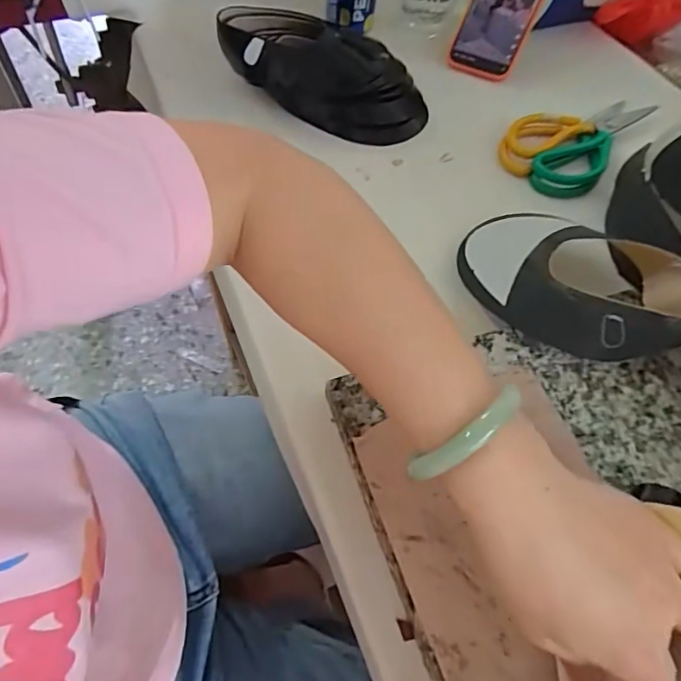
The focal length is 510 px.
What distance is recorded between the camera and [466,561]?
34.2 centimetres

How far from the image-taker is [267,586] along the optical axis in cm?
76.6

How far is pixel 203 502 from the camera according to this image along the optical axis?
469 millimetres

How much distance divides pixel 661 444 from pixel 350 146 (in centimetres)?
38.7

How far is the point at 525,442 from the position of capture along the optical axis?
0.803 feet

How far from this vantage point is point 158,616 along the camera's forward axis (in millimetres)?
372

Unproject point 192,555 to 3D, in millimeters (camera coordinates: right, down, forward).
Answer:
(-121, 170, 426)

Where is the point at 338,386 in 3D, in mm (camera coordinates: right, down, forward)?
(-3, 32, 389)

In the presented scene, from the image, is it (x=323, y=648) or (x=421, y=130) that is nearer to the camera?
(x=323, y=648)

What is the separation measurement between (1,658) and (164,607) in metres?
0.17

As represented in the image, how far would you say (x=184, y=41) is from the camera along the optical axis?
62.7 cm

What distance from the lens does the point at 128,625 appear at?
0.35m

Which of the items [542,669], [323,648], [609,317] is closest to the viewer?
[542,669]

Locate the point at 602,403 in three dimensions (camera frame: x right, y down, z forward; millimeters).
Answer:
(192, 43, 401)

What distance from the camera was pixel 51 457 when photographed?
0.26 metres

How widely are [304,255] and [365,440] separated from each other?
0.17 meters

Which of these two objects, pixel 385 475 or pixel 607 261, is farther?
pixel 607 261

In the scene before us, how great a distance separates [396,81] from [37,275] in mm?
498

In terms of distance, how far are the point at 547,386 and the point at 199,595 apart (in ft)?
1.03

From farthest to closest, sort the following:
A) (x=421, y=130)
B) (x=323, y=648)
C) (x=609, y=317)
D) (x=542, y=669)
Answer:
(x=421, y=130)
(x=323, y=648)
(x=609, y=317)
(x=542, y=669)

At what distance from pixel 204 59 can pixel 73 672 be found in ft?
2.23

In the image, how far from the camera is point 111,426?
459mm

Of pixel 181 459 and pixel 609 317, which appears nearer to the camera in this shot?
pixel 609 317
